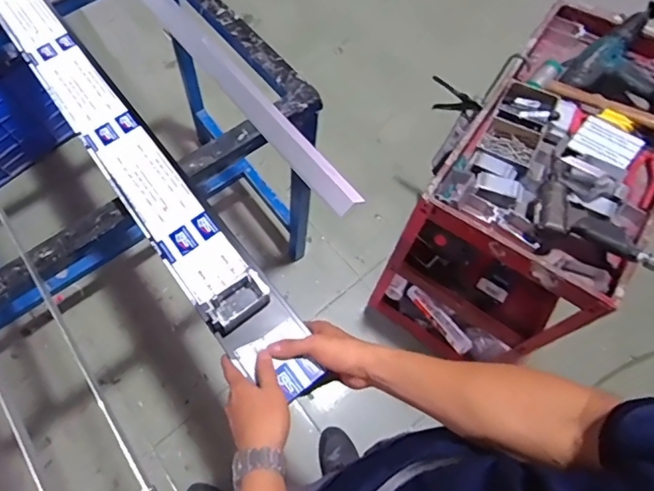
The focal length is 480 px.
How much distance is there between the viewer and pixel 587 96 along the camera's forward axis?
1038 millimetres

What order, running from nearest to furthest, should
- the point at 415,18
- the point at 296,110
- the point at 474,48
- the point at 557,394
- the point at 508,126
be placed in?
the point at 557,394, the point at 296,110, the point at 508,126, the point at 474,48, the point at 415,18

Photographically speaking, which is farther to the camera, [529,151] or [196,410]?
[196,410]

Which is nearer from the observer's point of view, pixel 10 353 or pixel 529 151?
pixel 529 151

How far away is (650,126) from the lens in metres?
1.006

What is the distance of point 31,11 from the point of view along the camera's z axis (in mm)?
837

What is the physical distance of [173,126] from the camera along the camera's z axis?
174.7cm

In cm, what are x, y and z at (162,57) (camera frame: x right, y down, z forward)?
(-64.8, -74.2, 174.0)

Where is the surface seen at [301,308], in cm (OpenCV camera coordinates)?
(-9.1, 19.3, 154.2)

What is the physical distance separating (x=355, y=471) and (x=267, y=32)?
1.868 meters

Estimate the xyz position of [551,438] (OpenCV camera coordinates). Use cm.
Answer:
(19.5, 16.9, 48.7)

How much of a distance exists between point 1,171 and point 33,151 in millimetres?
128

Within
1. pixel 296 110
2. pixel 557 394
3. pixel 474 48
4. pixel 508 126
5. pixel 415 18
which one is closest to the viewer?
pixel 557 394

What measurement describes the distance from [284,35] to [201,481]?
166.2 cm

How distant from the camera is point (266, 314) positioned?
0.667 metres

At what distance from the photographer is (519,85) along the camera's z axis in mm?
1062

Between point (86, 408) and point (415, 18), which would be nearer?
point (86, 408)

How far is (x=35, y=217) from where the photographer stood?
61.95 inches

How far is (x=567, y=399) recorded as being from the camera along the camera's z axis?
0.492 meters

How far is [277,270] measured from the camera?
157.8 cm

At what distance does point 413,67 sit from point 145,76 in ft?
3.489

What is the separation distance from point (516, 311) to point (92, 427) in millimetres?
1175

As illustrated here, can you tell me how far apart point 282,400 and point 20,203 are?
145.6 centimetres
